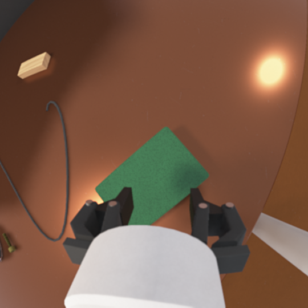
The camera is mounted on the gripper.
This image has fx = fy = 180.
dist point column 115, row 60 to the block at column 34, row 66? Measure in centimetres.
Roughly 17.6 cm in a straight line.
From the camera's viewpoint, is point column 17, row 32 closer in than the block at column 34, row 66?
No.
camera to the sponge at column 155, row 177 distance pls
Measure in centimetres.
Somewhere near 18.7 cm.
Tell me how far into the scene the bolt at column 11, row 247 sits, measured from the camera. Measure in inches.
Looks like 9.4 in.
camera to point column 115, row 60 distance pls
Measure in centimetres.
Approximately 25.6 cm.
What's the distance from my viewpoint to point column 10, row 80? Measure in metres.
0.311 m, roughly.
